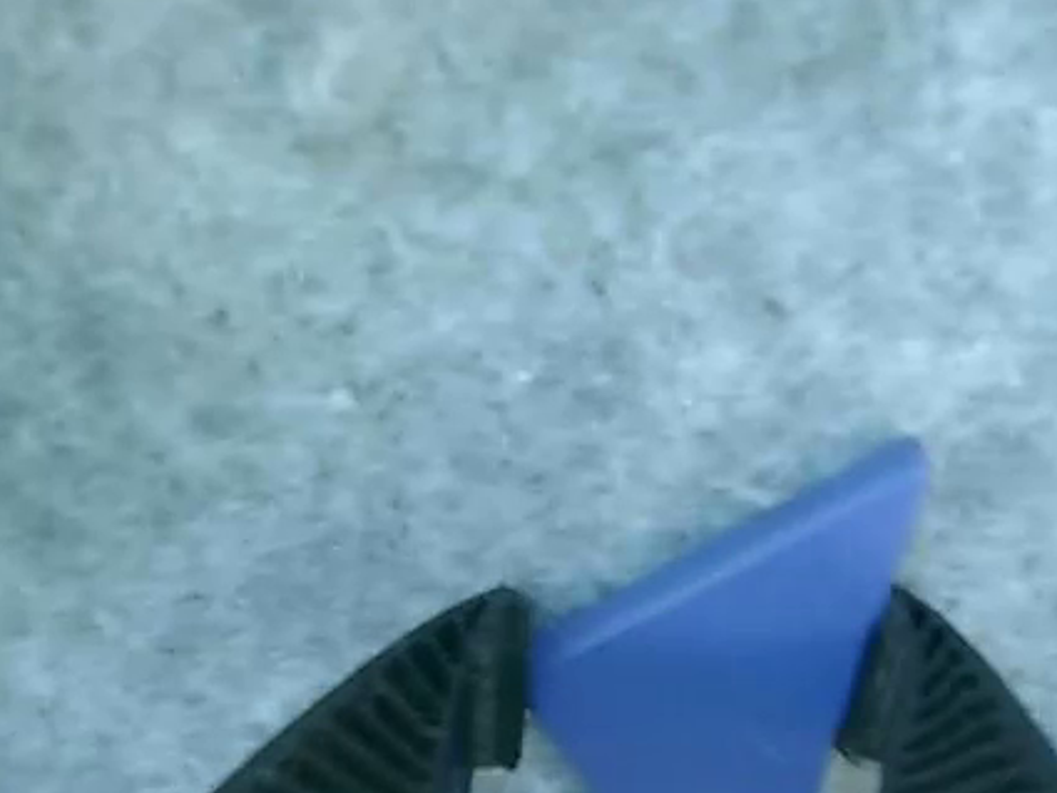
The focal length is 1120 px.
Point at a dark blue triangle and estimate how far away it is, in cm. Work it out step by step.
Location: (692, 694)
Opposite edges: (556, 624), (836, 720)
Apparent size = √((836 - 556)² + (720 - 624)²) = 296 px
Physical size ≈ 3.0 cm
Distance from the camera = focal length × physical size / apparent size = 1120 × 3.0 / 296 = 11.4 cm
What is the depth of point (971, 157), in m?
0.100
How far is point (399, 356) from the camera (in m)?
0.111
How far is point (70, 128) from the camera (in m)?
0.106
